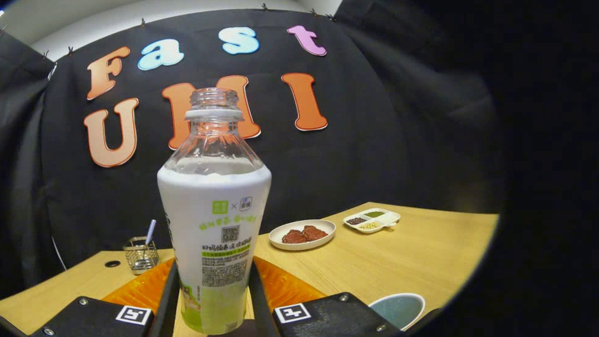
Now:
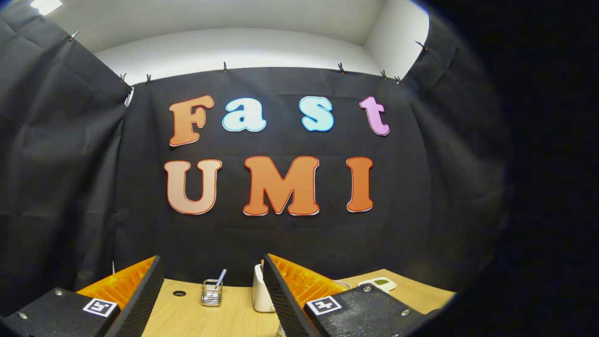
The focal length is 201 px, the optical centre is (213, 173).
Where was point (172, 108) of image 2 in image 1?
[89, 67]
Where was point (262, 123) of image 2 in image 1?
[180, 55]
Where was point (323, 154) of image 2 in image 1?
[251, 73]
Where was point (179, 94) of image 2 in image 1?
[98, 54]
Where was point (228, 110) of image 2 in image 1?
[144, 53]
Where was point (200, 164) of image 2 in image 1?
[116, 108]
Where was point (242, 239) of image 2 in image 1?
hidden
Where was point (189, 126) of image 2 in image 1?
[106, 77]
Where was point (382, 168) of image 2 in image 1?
[326, 84]
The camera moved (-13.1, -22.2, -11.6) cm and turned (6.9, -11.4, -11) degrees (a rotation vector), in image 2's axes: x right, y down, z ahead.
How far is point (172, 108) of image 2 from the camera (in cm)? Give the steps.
Same point in image 1: (89, 67)
Lens distortion: too large to triangulate
Estimated depth ≈ 106.9 cm
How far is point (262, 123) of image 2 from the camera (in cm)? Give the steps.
Same point in image 1: (180, 55)
Lens distortion: too large to triangulate
Estimated depth ≈ 92.0 cm
